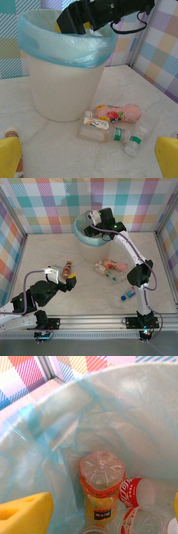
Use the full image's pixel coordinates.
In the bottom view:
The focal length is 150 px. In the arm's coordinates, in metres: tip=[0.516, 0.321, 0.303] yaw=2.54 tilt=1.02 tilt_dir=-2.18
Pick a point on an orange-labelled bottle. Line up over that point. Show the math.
Orange-labelled bottle: at (102, 484)
Spot straight below the gripper: (111, 523)
Error right in the image: about -0.012 m
Error up in the image: about 0.034 m
Image right, in the arm's axes = (cos(yaw), sin(yaw)) = (cos(2.54), sin(2.54)) = (-0.824, 0.566)
Image up, in the arm's axes = (-sin(yaw), cos(yaw)) = (-0.566, -0.824)
Move = error right * image right + error up * image up = -0.012 * (-0.824, 0.566) + 0.034 * (-0.566, -0.824) = (-0.009, -0.035) m
Target = tip + move = (0.516, 0.321) + (-0.009, -0.035) = (0.507, 0.286) m
Distance to move = sqrt((-0.009)^2 + (-0.035)^2) = 0.036 m
Lined up before moving (within 0.02 m)? 0.036 >= 0.02, so no
